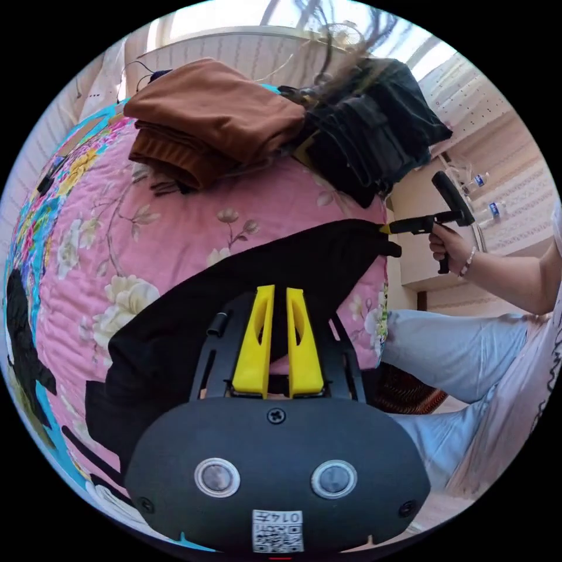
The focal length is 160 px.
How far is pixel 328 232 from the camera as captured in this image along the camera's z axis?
288 mm

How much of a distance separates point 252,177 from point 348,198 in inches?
8.97

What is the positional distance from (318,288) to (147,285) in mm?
287

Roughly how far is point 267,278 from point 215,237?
11.8 centimetres

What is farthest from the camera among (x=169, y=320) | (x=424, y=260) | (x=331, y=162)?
(x=424, y=260)

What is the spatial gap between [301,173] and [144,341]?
17.67 inches

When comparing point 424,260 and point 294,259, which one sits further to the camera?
point 424,260

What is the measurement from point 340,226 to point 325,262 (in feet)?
0.30

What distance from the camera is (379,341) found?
326mm

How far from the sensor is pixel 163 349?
7.79 inches

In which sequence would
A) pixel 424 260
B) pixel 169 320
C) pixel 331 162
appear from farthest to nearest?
pixel 424 260 > pixel 331 162 > pixel 169 320

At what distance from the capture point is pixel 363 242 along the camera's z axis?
0.30 m

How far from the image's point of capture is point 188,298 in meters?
0.22

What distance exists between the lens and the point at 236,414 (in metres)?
0.04

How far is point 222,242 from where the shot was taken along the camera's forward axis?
0.846ft

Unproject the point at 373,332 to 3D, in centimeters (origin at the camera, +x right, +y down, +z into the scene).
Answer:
(19.3, 9.7, 31.8)

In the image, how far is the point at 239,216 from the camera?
270 mm

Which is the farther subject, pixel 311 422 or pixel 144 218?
pixel 144 218

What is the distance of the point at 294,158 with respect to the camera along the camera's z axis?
0.32m

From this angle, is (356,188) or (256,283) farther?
(356,188)

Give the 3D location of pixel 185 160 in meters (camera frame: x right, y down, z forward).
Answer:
(-0.158, -0.204, 0.189)

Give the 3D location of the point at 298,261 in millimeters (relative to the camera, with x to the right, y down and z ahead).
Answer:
(22, -39, 254)

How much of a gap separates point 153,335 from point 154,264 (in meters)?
0.12
